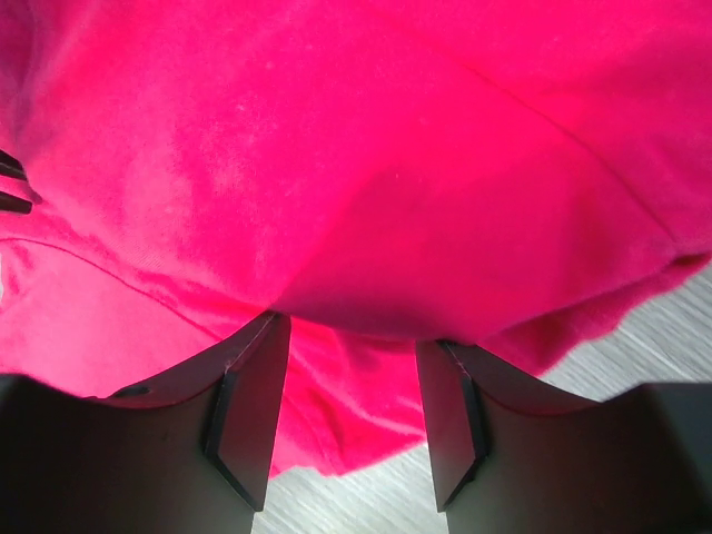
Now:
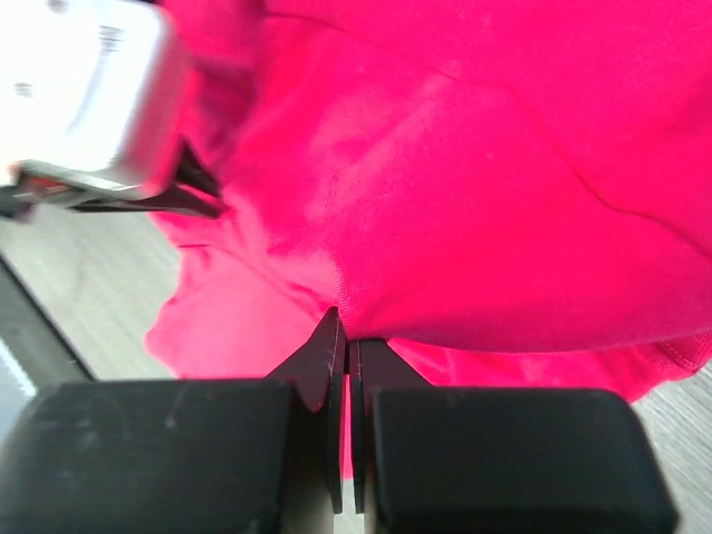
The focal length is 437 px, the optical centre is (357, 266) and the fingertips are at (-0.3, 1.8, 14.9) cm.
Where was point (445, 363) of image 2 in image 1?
[332, 348]
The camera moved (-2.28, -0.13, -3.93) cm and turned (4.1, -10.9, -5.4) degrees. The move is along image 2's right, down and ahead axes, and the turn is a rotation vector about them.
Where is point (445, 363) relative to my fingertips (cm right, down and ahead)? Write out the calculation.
Match in image 1: (332, 348)
Lens distortion: small
Without the rotation = (332, 348) rotated by (-4.1, 10.9, 5.4) degrees = (406, 383)
Shift in x = 406 − 445 = -39 px
Pixels from centre = 406 − 357 = 49 px
Depth = (focal length × move right − pixels from centre × move ahead) / shift = (437 × (-2.28) − 49 × (-3.93)) / (-39) = (-996.36 − (-192.57)) / (-39) = -803.79 / (-39) = 20.6 cm
Right of the camera = (x − centre x) × depth / focal length = (445 − 357) × 20.6 / 437 = 4.1 cm
Down from the camera = (y − centre y) × depth / focal length = (363 − 266) × 20.6 / 437 = 4.6 cm
From the fingertips = (right, down, depth) − fingertips = (4.1, 4.6, 20.6) − (-0.3, 1.8, 14.9) = (4.4, 2.8, 5.7) cm
Between the fingers? no
